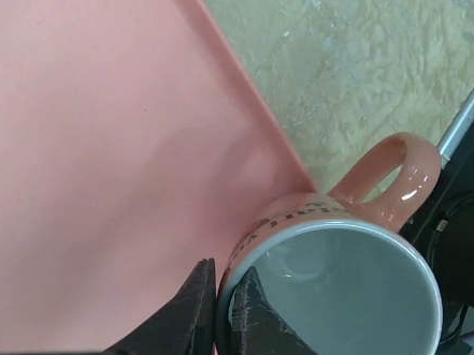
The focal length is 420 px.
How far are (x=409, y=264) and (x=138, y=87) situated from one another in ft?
0.41

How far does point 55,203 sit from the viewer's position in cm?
17.2

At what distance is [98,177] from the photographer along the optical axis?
176 mm

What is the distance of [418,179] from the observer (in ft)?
0.43

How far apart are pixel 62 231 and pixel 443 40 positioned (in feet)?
0.73

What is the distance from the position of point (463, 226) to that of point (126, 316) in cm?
18.3

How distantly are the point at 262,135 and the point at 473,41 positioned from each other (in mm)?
148

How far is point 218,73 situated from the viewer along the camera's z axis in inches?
7.40

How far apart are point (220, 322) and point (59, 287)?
0.377ft

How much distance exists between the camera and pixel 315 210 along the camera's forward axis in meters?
0.13

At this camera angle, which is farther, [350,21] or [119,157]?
[350,21]

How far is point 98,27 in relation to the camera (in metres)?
0.17

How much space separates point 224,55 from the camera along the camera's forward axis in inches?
7.24

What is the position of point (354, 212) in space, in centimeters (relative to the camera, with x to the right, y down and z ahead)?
(3.7, 1.1, 13.3)

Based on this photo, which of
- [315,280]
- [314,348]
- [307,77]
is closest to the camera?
[314,348]

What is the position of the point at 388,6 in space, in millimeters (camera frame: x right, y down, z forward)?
(79, -89, 220)

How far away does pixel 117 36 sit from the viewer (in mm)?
170

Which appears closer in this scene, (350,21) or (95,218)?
(95,218)

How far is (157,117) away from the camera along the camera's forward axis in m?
0.18

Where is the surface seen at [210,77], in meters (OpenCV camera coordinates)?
(-0.012, -0.044, 0.187)

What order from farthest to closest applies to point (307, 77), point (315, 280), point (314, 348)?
1. point (307, 77)
2. point (315, 280)
3. point (314, 348)

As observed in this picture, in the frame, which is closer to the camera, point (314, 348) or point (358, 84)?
point (314, 348)

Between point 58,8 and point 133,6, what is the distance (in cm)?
2.8
